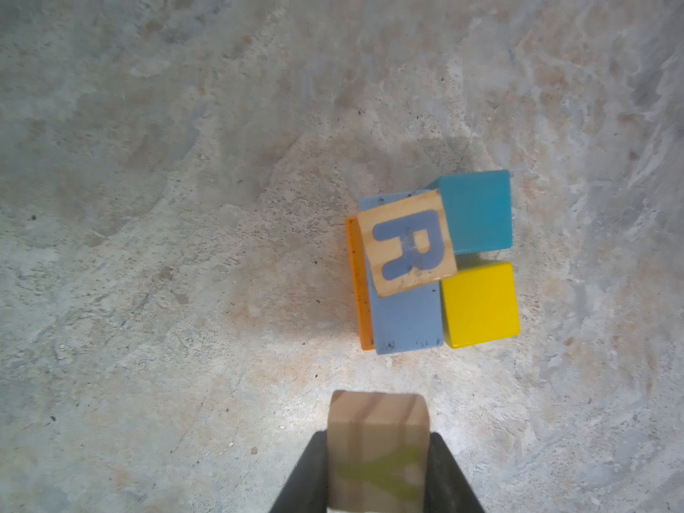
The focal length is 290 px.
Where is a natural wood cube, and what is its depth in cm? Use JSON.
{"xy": [378, 425], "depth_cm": 8.2}
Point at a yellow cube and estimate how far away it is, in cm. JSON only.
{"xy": [479, 292], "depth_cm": 11.9}
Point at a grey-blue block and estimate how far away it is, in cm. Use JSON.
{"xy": [407, 320], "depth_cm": 11.9}
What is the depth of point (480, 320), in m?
0.120
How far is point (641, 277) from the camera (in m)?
0.156
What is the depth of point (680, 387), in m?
0.165
